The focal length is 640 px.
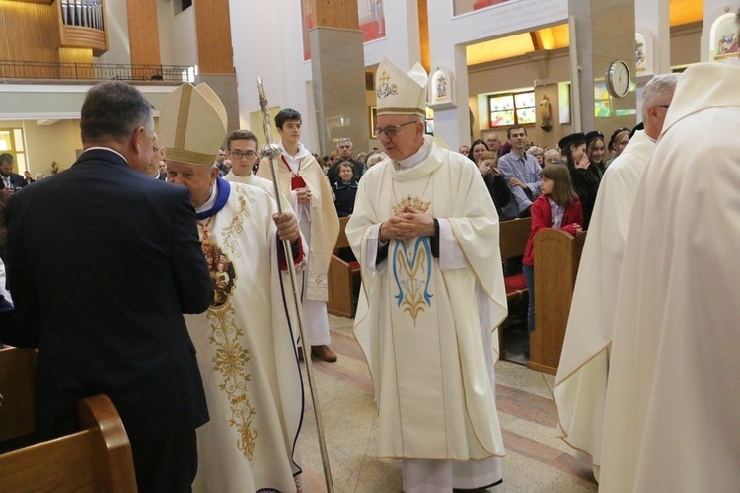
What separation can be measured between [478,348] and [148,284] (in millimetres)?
1607

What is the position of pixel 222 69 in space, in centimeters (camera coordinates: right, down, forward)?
(-411, -494, 1781)

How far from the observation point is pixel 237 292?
257 centimetres

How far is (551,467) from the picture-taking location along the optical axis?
124 inches

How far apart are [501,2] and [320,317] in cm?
1220

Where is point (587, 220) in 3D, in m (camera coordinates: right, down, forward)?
(1.67, -0.20, 4.90)

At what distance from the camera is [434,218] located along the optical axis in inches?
114

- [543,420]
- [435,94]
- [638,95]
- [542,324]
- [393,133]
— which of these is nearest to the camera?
[393,133]

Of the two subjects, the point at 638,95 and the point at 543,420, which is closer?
the point at 543,420

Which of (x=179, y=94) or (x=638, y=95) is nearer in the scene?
(x=179, y=94)

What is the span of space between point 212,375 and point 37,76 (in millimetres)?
21039

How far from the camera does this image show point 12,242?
1814 mm

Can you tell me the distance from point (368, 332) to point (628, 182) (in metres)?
1.38

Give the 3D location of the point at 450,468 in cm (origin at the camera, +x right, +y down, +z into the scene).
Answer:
(36, 100, 286)

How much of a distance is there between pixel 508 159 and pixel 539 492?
13.3ft

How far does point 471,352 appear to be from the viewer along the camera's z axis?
2.86 metres

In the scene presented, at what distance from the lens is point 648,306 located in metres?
1.34

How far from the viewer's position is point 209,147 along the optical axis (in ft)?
8.17

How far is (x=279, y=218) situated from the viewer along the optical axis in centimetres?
256

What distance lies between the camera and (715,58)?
9.89 meters

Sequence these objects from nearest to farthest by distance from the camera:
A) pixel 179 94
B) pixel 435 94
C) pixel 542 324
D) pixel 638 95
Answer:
pixel 179 94, pixel 542 324, pixel 638 95, pixel 435 94

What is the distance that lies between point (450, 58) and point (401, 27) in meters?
1.81
